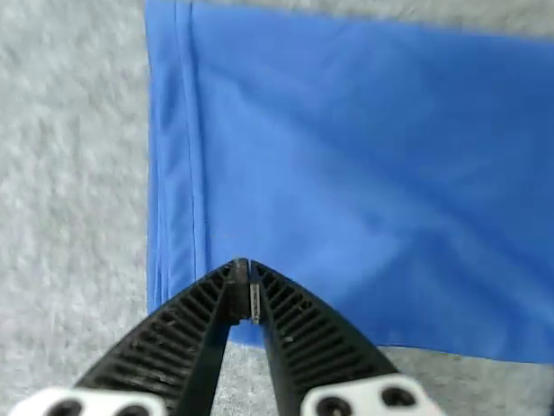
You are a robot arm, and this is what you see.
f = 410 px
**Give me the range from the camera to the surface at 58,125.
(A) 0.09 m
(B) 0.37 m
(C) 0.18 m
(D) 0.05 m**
(C) 0.18 m

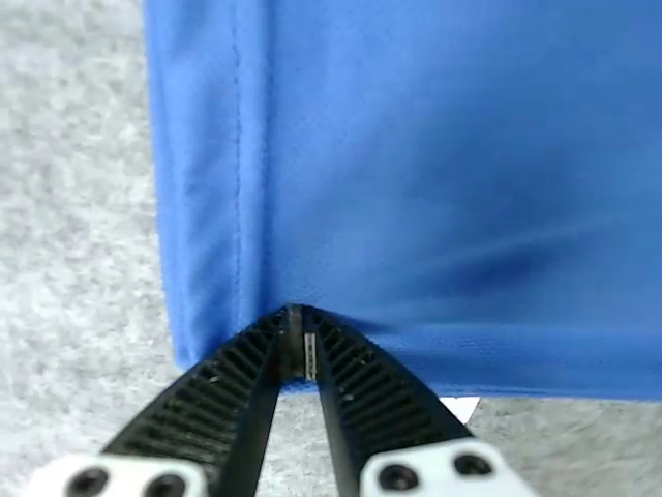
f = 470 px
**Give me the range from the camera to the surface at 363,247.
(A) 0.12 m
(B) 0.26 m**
(A) 0.12 m

